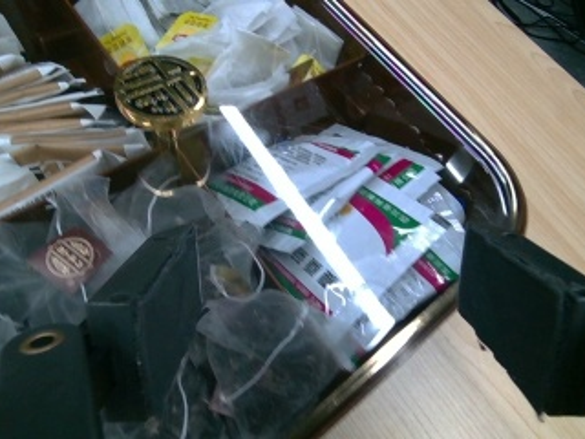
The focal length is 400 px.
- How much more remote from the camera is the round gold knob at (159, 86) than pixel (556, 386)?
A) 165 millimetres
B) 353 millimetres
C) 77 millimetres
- C
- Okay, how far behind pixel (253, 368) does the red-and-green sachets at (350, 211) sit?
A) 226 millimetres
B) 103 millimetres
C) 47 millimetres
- C
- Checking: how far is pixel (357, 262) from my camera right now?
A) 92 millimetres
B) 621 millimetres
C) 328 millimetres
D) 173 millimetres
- D
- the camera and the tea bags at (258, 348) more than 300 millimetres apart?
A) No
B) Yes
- A
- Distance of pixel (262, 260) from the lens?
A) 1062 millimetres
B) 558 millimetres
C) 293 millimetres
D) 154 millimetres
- D
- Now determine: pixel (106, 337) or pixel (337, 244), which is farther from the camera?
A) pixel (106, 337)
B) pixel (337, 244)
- B
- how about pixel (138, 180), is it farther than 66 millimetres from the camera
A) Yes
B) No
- A
